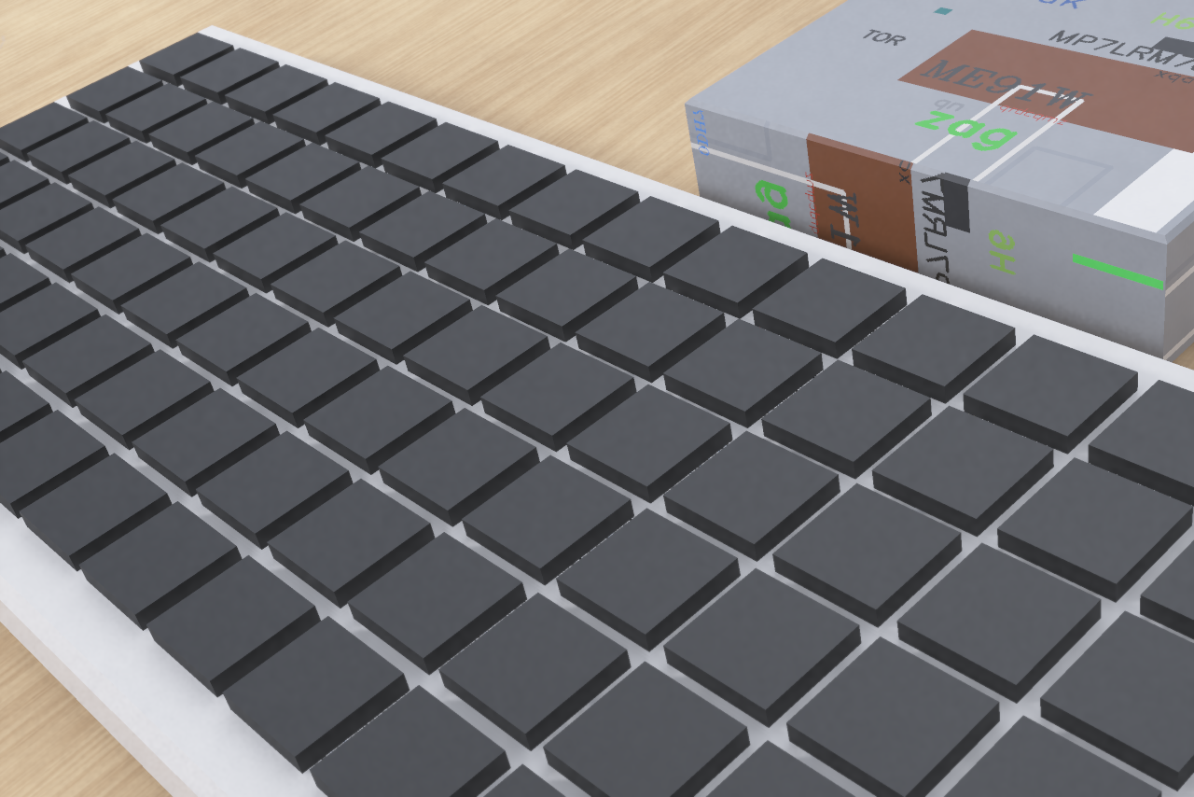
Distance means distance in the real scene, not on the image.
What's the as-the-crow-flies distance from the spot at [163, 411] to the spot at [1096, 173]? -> 14.5 cm.
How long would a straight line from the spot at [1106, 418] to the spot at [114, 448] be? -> 14.5 cm.
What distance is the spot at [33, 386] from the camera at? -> 26.1 cm.
